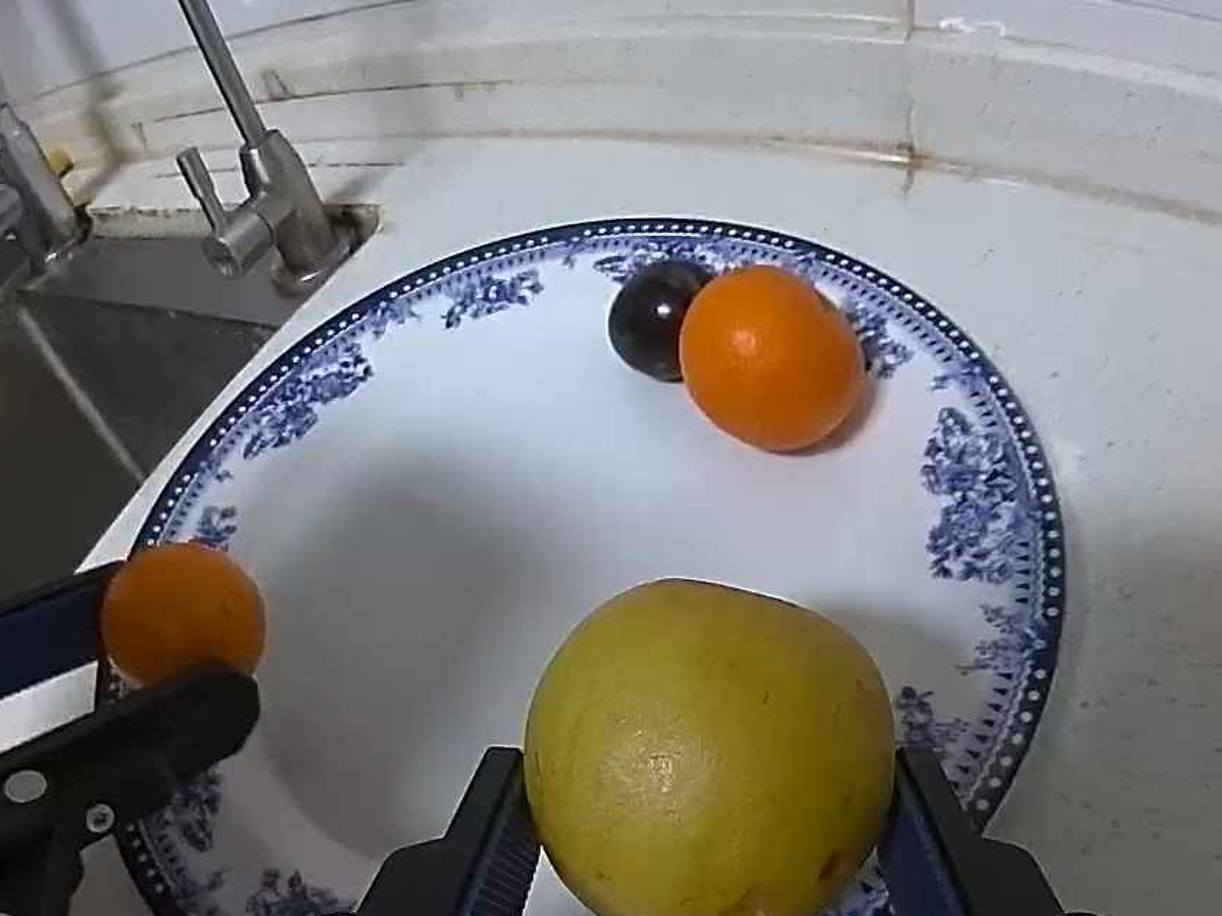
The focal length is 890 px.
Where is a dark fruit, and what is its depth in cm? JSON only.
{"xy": [650, 308], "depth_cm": 20.2}
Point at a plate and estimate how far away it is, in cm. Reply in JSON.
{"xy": [443, 470], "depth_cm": 20.7}
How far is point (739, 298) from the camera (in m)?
0.175
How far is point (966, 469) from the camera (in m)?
0.174
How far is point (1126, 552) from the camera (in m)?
0.169
